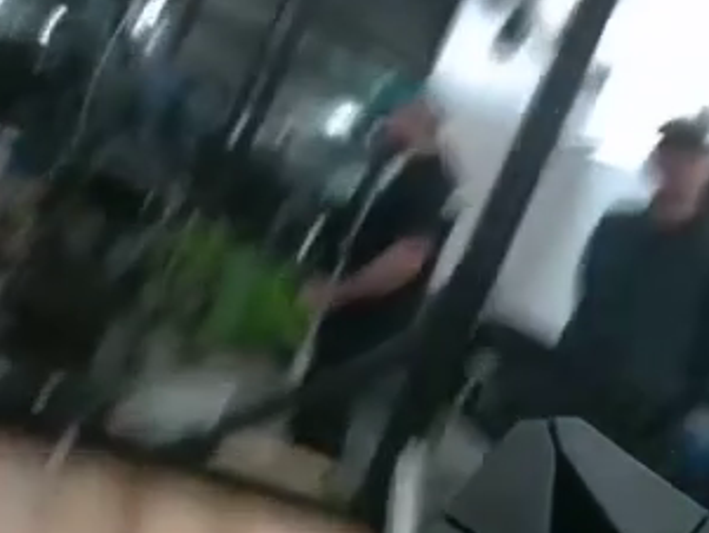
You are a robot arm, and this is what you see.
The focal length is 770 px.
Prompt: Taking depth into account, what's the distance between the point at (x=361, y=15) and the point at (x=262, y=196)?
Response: It comes to 3.7 ft.

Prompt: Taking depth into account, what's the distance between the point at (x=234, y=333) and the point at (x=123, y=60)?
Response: It comes to 12.0 ft.

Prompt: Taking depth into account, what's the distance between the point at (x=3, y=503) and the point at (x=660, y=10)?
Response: It comes to 11.7 ft.

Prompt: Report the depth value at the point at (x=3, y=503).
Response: 2.0 ft.

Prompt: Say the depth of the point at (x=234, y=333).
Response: Roughly 2.8 ft from the viewpoint.

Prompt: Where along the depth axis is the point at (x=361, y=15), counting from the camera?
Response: Somewhere near 14.1 ft.

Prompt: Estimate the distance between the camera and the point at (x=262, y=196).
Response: 13.9 ft, roughly.

